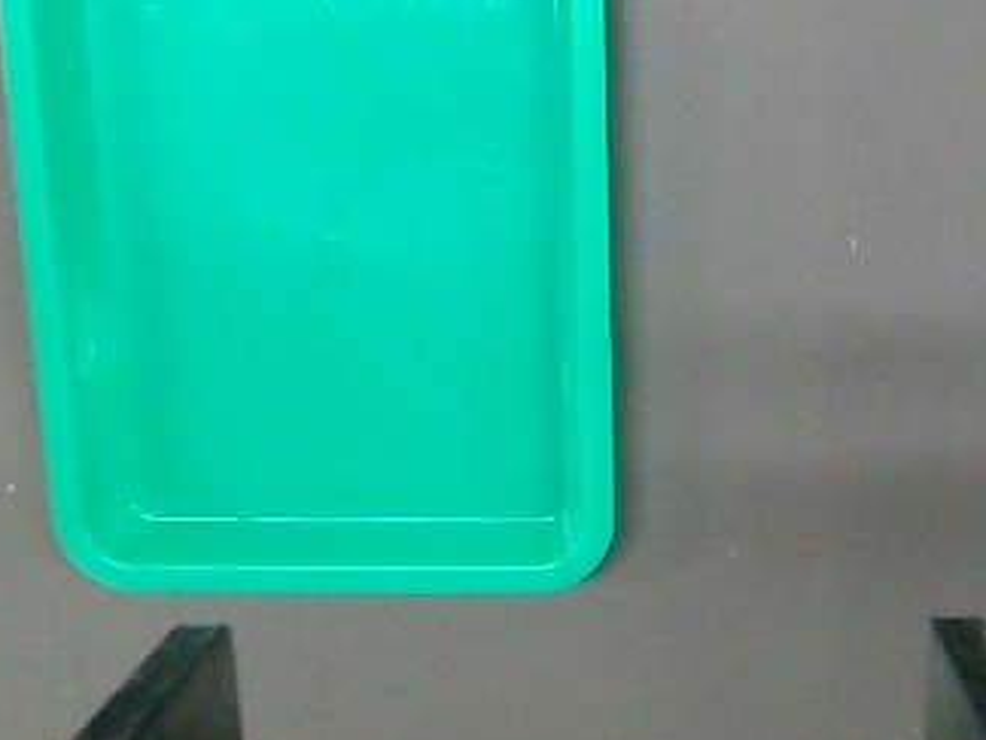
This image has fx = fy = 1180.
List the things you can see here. A green tray, a grey surface and two dark gripper fingers.
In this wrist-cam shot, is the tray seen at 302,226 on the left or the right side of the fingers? left
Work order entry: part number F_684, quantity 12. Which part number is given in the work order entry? F_684
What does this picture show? An empty green tray with rounded corners lies on a plain grey surface, with the dark tips of a gripper showing at the bottom edge.
